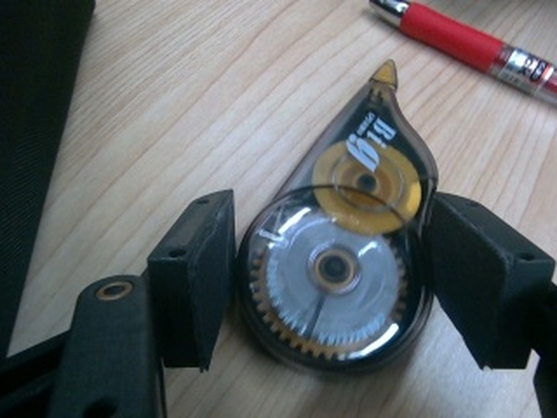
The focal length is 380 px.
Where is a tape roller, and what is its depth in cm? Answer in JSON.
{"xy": [335, 283], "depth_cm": 8.5}
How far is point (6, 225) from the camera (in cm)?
9.8
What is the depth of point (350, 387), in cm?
9.5
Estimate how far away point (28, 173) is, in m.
0.106
